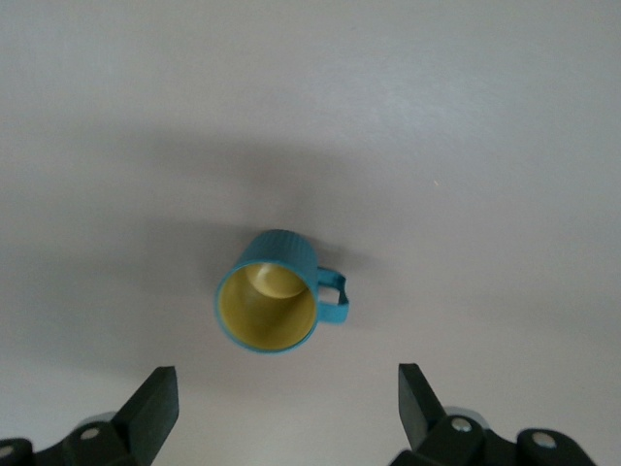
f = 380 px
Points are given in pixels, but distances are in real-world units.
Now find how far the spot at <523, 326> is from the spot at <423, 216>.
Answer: 160 mm
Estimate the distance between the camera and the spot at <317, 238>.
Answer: 368 mm
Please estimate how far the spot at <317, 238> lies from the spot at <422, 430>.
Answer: 261 mm
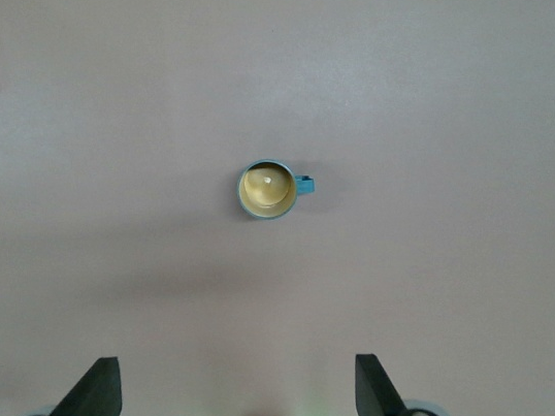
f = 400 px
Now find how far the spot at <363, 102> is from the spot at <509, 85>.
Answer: 219 mm
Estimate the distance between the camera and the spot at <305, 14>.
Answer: 593 mm
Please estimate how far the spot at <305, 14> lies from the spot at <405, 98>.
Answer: 194 mm
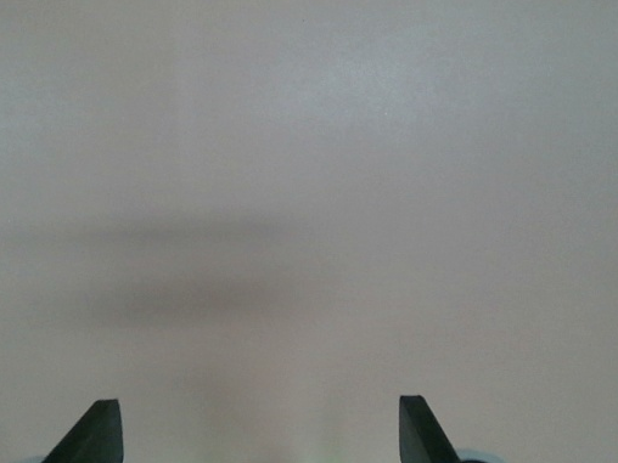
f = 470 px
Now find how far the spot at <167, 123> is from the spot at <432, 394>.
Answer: 530 mm
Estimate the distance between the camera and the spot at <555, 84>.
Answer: 607 mm
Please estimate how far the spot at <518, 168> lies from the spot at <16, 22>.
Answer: 670 mm
